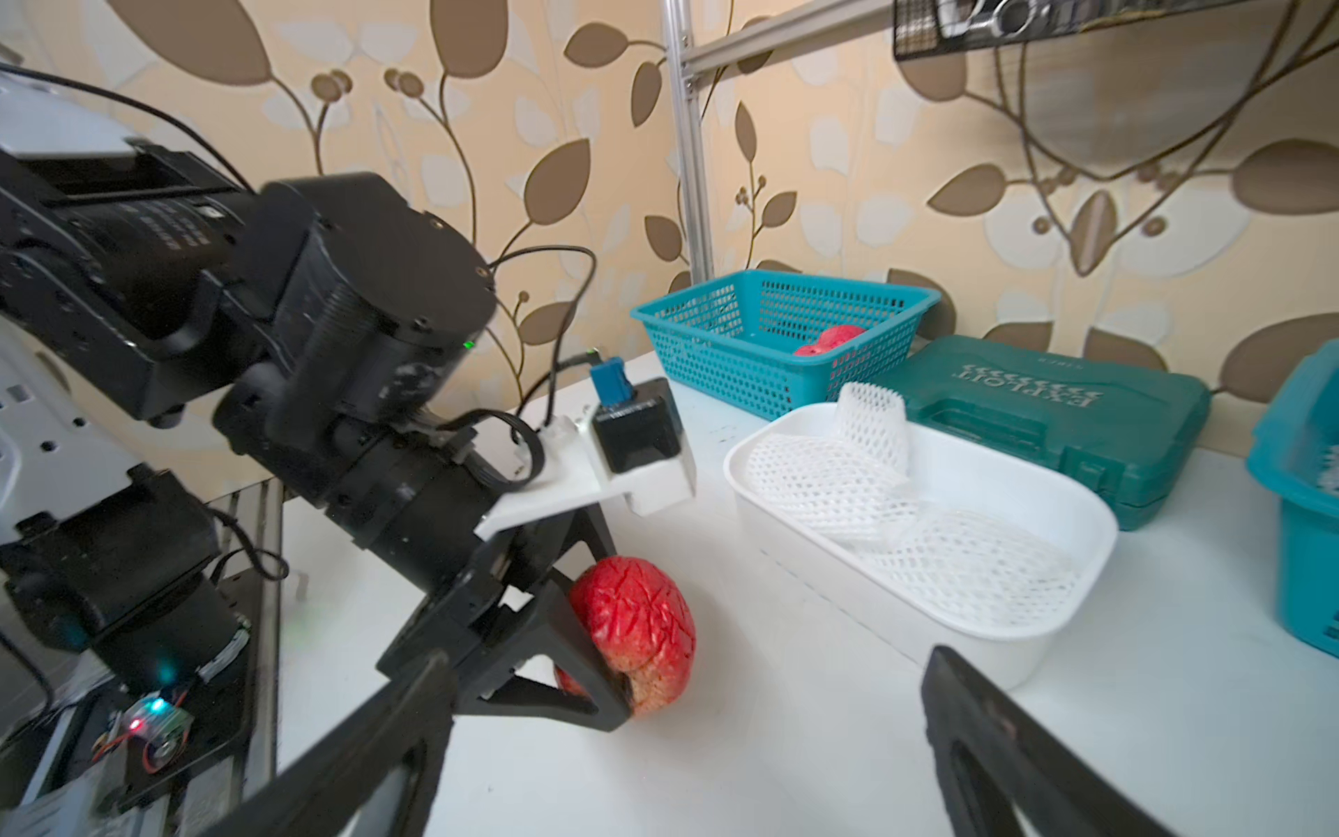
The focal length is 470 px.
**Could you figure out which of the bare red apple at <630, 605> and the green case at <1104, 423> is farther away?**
green case

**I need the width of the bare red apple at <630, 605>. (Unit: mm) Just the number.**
45

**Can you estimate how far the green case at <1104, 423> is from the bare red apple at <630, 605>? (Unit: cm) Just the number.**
41.6

